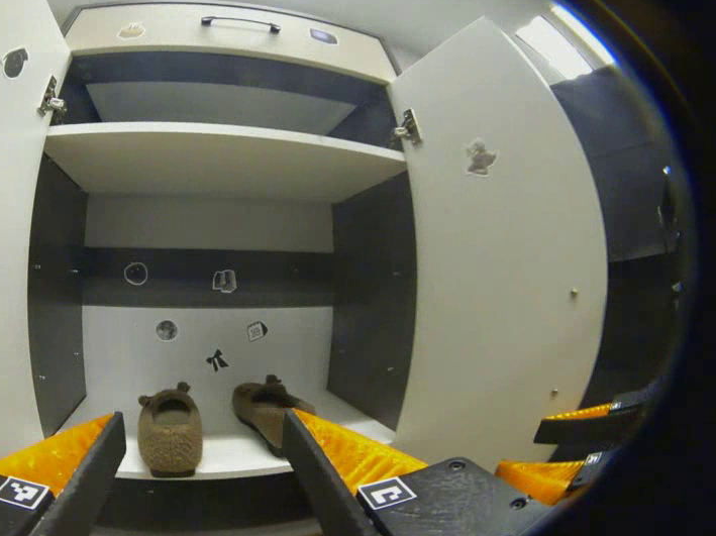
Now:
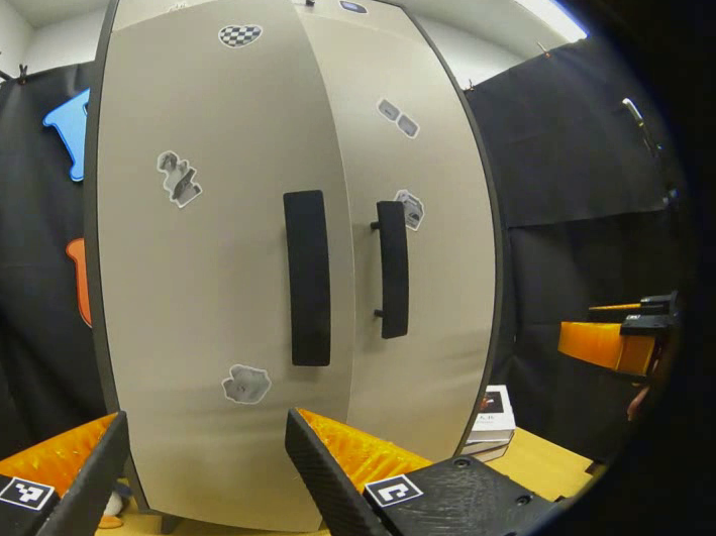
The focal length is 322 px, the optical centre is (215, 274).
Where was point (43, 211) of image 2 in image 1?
hidden
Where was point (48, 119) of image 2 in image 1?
hidden
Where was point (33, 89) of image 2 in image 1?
hidden
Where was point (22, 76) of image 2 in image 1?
hidden
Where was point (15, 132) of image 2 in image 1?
out of view
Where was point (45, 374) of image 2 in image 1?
hidden
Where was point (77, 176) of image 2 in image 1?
hidden
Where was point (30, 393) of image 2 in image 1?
out of view
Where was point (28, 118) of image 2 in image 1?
hidden
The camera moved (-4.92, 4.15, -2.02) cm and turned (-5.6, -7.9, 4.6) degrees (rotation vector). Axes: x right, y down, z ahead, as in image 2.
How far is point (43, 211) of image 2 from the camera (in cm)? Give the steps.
In image 1: hidden, so can't triangulate
Depth ≈ 82.4 cm
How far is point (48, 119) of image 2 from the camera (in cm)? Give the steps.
In image 1: hidden, so can't triangulate
Depth ≈ 78.4 cm
